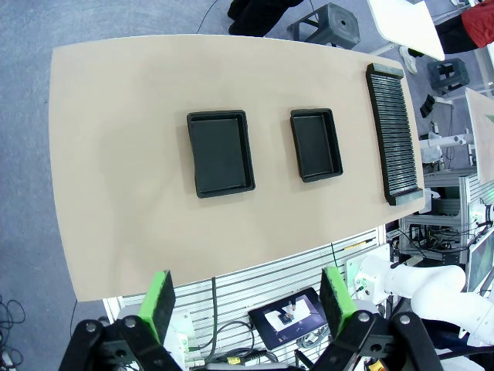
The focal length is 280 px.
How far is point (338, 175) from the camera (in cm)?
73.8
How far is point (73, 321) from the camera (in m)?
1.218
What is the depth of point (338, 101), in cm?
78.4
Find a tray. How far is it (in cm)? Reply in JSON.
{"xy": [218, 135], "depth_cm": 64.1}
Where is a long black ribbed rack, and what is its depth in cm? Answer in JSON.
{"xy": [402, 189], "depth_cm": 86.5}
